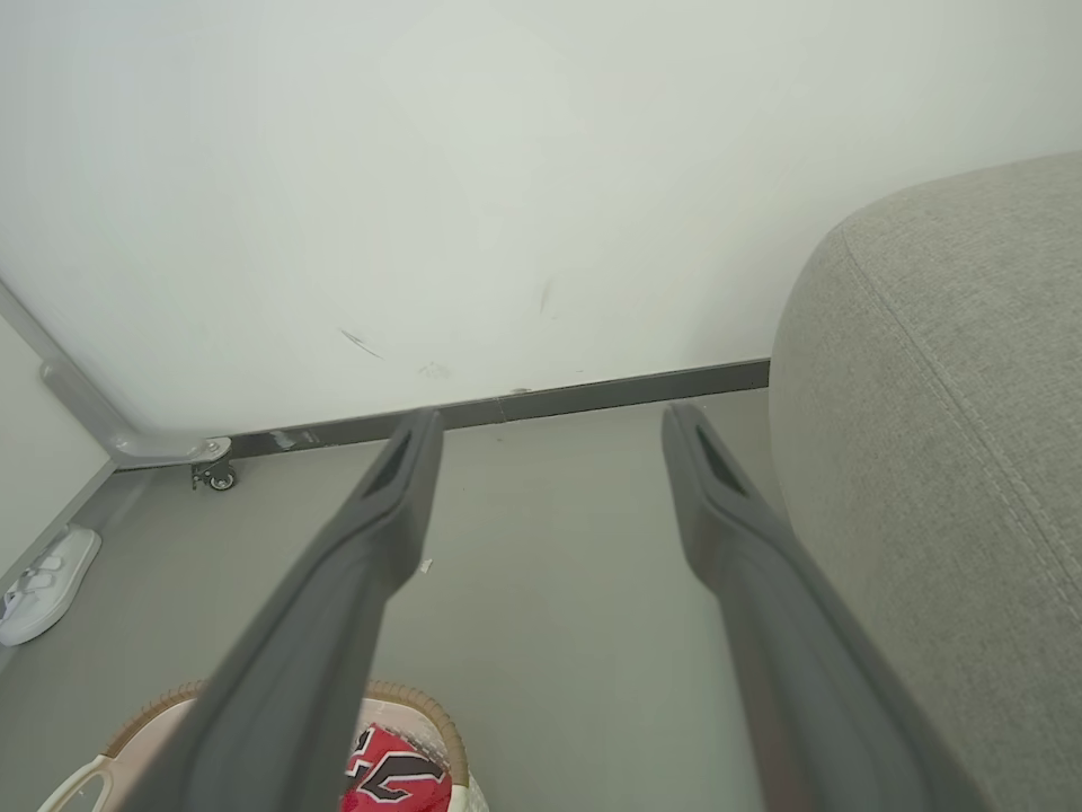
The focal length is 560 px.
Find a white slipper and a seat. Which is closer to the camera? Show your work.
White slipper: at (47, 571), depth ≈ 74.1 cm
Seat: at (1017, 395), depth ≈ 20.9 cm
Compare the depths: 20.9 < 74.1
Answer: seat
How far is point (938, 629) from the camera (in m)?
0.211
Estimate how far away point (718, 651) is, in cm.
49.6
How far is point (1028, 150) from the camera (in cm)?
50.2
